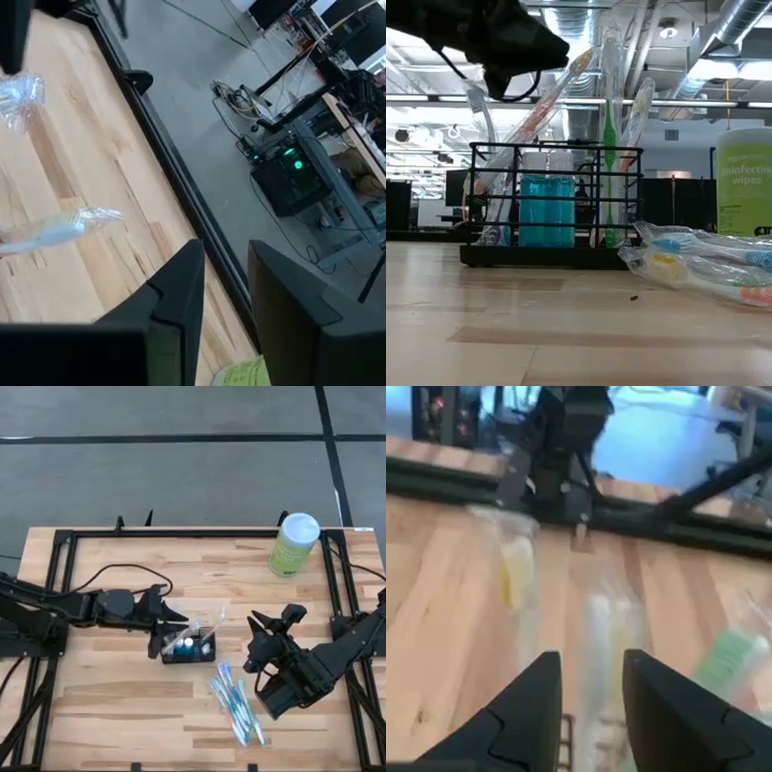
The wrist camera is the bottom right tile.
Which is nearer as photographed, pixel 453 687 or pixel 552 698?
pixel 552 698

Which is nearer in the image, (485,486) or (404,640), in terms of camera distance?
(404,640)

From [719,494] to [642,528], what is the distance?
10.4 centimetres

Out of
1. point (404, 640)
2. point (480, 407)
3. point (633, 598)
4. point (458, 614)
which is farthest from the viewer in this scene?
point (480, 407)

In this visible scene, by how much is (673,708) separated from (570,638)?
0.356 m

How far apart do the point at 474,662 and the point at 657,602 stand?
219mm

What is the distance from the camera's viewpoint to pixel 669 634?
463 mm

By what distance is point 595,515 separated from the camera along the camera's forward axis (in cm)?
59.9

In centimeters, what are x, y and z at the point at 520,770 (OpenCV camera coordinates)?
(-0.7, 2.3, 5.4)

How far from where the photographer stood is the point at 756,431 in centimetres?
238.9

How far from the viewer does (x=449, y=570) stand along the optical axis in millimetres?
476

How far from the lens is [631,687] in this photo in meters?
0.095

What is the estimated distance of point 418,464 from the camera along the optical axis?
0.621 meters

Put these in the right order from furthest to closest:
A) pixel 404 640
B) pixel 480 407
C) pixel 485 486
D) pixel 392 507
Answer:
1. pixel 480 407
2. pixel 485 486
3. pixel 392 507
4. pixel 404 640

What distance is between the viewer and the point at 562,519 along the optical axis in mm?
583

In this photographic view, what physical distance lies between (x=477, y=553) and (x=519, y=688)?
445 millimetres

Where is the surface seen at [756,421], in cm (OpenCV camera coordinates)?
(90.4, -80.8, 237.7)

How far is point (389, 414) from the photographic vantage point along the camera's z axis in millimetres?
2827

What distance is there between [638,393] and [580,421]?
378.0 centimetres

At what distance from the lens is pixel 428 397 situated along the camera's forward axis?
2295 mm

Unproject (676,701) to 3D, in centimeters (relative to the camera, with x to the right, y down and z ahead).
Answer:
(1.6, 2.1, 7.7)

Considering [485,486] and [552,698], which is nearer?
[552,698]

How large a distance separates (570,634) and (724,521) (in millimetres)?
332
